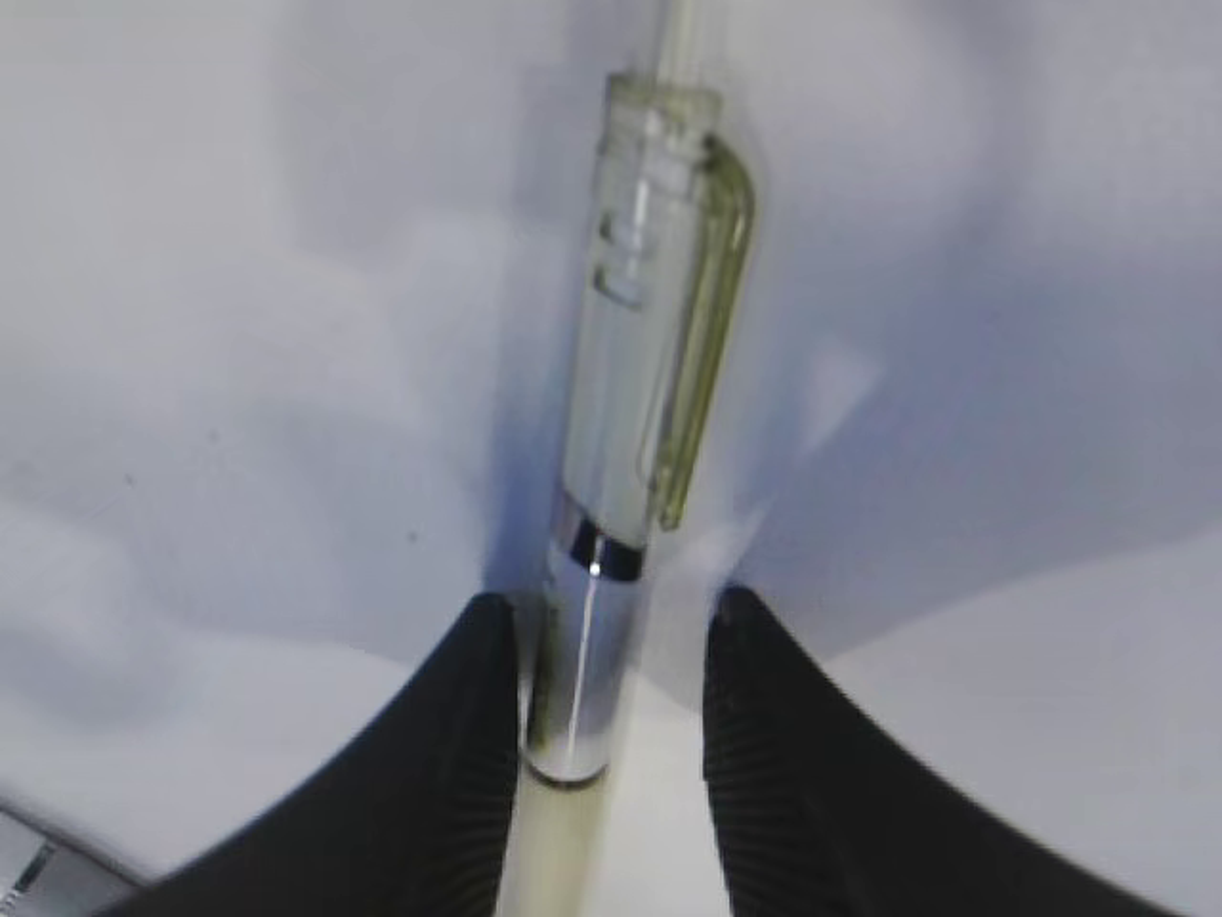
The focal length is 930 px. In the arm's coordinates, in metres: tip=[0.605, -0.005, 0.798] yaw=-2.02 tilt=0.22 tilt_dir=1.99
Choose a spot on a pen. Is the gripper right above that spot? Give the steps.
Pen: at (673, 190)
Spot straight below the gripper: (605, 618)
Gap right in the picture ≈ 0.006 m
Gap up in the picture ≈ 0.059 m
Picture right, in the arm's axes = (cos(yaw), sin(yaw)) = (cos(-2.02), sin(-2.02)) = (-0.434, -0.901)
Picture up, in the arm's axes = (-sin(yaw), cos(yaw)) = (0.901, -0.434)
Move = gap right × picture right + gap up × picture up = 0.006 × (-0.434, -0.901) + 0.059 × (0.901, -0.434) = (0.051, -0.031) m
New position = tip + move = (0.605, -0.005) + (0.051, -0.031) = (0.656, -0.036) m
Length of the move = √(0.051² + (-0.031)²) = 0.060 m
Lined up (within 0.02 m)? 0.060 ≥ 0.02, so no
